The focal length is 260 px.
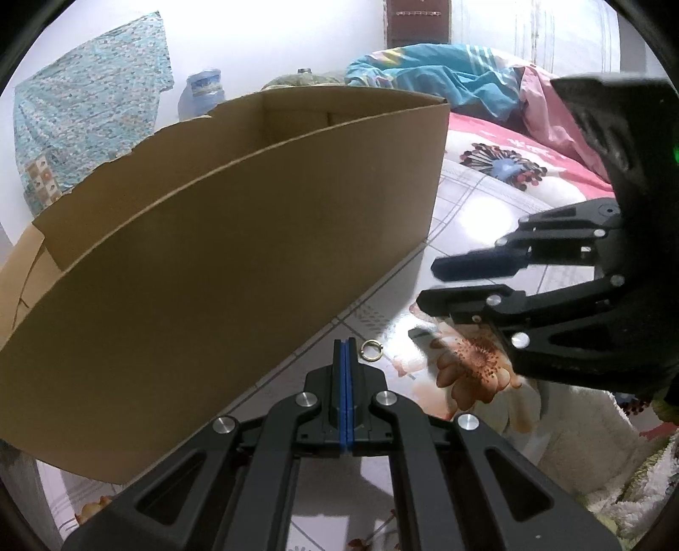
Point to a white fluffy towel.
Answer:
(594,445)

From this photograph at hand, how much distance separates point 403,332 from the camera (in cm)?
15.2

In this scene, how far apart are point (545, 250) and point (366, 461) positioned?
0.143 metres

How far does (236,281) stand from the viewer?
0.276 feet

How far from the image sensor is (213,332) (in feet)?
0.289

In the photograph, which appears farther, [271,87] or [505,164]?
[271,87]

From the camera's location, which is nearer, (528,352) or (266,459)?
(266,459)

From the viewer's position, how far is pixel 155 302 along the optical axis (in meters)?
0.063

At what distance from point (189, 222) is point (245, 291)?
0.121ft

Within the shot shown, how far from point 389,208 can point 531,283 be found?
0.438 ft

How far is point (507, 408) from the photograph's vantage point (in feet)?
0.367

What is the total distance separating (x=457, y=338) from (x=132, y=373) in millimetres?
165

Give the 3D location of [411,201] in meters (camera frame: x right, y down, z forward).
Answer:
(0.044, -0.052, 0.150)

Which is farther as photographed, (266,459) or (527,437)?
(527,437)

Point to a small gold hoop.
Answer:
(371, 351)

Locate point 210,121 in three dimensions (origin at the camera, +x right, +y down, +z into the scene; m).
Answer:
(-0.135, -0.171, 0.207)

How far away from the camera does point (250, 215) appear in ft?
0.241

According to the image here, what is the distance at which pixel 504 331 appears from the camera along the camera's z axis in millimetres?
90

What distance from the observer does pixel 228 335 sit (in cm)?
9.6
